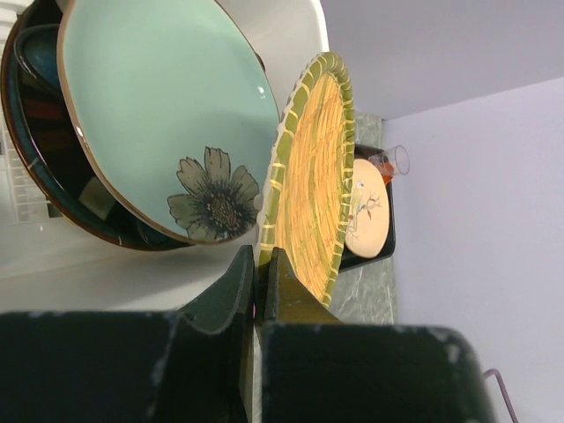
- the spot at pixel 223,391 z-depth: 6.1 centimetres.
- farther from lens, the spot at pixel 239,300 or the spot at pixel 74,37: The spot at pixel 74,37.
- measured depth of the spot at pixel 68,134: 22.9 centimetres.
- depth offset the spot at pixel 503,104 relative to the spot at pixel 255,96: 38.3 centimetres.
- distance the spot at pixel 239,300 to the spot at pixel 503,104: 80.3 centimetres.
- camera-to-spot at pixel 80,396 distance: 2.9 centimetres.
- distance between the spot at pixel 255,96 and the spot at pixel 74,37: 15.8 centimetres.
